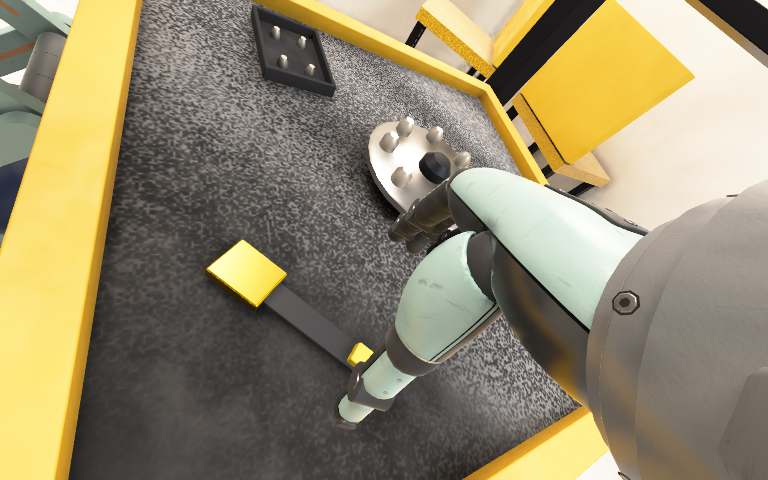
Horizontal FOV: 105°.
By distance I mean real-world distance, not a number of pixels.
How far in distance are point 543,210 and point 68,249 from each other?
0.263 m

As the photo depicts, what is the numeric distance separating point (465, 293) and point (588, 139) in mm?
1599

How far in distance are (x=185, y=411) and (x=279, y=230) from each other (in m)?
0.160

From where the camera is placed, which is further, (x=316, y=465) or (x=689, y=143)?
(x=689, y=143)

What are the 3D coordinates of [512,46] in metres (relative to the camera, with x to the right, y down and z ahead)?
(0.663, -0.998, 1.536)

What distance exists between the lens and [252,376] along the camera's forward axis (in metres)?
0.224

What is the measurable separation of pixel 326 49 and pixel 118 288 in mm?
477

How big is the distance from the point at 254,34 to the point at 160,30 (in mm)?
119

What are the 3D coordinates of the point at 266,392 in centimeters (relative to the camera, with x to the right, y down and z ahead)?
(-8.8, 11.4, 22.3)

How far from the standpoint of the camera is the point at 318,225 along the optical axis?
1.056 feet

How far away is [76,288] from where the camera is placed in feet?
0.589

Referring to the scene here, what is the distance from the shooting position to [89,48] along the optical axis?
0.858 ft

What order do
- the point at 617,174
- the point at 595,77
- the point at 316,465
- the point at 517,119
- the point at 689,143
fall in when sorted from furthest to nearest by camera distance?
the point at 517,119 > the point at 617,174 > the point at 689,143 > the point at 595,77 > the point at 316,465

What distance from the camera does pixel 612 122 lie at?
4.124 ft

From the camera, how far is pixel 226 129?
0.323 metres

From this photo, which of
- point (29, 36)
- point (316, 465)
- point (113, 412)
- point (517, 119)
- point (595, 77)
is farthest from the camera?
point (517, 119)

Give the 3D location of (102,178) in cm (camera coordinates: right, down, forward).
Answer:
(-20.4, -4.5, 21.6)

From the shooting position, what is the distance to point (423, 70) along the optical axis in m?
0.655

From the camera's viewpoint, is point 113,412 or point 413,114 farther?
point 413,114

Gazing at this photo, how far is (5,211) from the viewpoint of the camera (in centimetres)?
51.6

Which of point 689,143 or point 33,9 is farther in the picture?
point 689,143

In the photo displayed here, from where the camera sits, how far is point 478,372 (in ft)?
1.091

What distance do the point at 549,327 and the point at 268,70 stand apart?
1.444 ft
